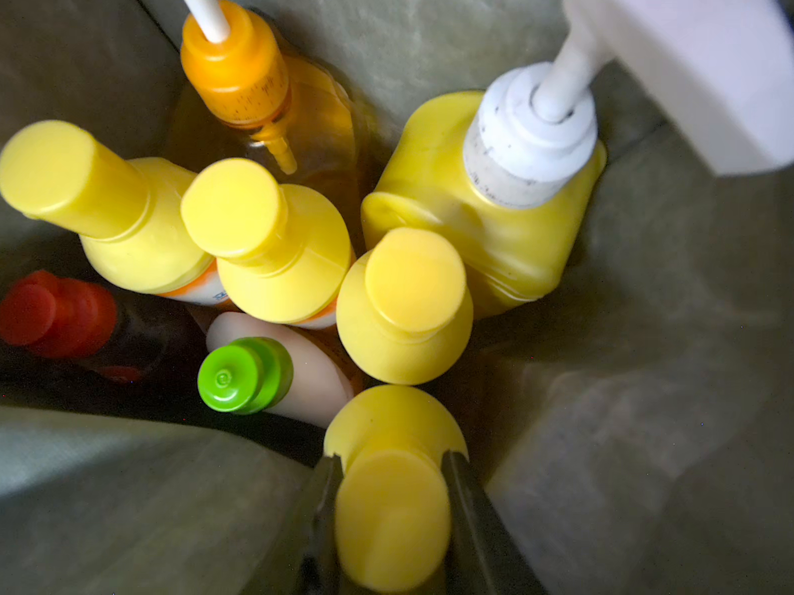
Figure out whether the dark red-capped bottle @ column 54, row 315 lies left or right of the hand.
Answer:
left
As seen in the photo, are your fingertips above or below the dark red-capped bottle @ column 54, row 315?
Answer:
below
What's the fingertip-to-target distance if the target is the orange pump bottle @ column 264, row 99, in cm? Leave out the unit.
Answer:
14.1
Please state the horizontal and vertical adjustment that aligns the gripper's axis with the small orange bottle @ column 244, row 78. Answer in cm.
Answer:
left by 5.9, up by 9.6
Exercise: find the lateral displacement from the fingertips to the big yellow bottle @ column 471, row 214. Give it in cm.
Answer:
right by 2.8
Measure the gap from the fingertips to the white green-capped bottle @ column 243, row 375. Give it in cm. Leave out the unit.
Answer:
7.2
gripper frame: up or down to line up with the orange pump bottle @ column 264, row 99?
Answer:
up
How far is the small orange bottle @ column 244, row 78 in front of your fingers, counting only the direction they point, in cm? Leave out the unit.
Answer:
8.6
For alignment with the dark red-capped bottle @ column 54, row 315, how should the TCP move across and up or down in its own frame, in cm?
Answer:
left by 12.7, up by 2.2
